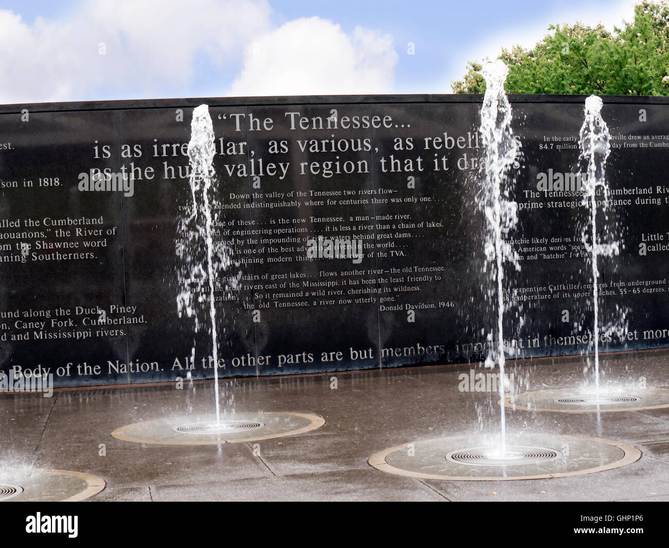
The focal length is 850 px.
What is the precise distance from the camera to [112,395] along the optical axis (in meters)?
10.0

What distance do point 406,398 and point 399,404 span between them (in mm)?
338

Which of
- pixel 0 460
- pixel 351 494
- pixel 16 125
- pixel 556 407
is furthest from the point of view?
pixel 16 125

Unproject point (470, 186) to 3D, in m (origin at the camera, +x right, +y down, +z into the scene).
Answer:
(1.82, -1.18, 11.38)

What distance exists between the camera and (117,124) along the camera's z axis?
35.1ft

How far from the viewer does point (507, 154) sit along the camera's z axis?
11609 millimetres

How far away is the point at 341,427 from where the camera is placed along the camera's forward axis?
7.49m

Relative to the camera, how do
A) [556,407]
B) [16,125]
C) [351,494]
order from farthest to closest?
[16,125] > [556,407] > [351,494]

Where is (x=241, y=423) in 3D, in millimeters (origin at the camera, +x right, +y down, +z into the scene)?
(-867, 1397, 7926)

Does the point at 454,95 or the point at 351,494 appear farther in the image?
the point at 454,95

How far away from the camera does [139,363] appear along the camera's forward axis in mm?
10711

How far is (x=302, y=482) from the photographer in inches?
217

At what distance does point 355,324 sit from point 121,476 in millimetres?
5548

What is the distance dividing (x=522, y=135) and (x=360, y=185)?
2401 mm

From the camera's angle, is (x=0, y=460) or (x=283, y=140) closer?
(x=0, y=460)

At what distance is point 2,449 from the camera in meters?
7.06

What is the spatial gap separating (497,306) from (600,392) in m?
2.83

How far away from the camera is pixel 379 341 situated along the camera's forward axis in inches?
440

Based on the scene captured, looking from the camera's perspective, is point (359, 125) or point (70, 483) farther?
point (359, 125)

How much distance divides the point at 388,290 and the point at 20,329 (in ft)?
15.3

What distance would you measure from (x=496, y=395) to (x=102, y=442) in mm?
4115

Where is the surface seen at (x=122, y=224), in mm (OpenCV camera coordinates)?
(-2662, -621, 10680)

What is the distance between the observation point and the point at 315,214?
1099 centimetres
